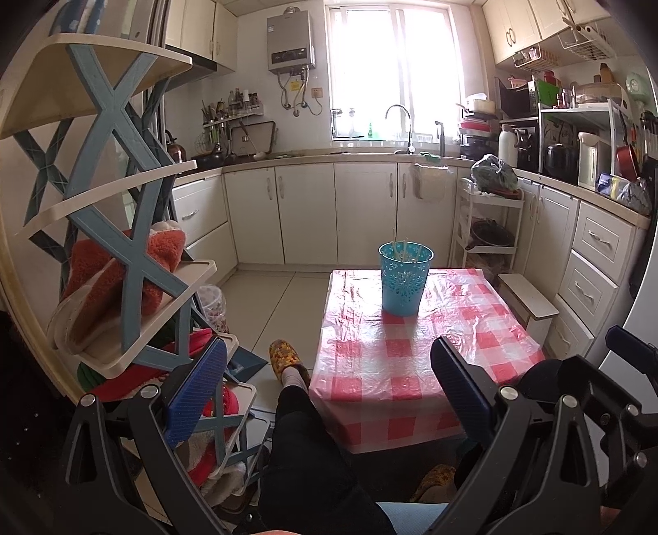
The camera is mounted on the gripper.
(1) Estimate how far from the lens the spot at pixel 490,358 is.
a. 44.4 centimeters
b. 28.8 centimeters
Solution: a.
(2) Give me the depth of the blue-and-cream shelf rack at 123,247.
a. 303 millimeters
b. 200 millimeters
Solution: b.
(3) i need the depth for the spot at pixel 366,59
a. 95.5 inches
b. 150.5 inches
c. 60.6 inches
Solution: c.
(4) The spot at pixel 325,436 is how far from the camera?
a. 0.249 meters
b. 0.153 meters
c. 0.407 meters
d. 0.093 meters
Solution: c.
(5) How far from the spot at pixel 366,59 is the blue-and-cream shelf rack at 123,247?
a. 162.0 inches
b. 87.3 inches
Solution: b.
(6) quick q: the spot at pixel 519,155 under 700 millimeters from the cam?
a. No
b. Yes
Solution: a.
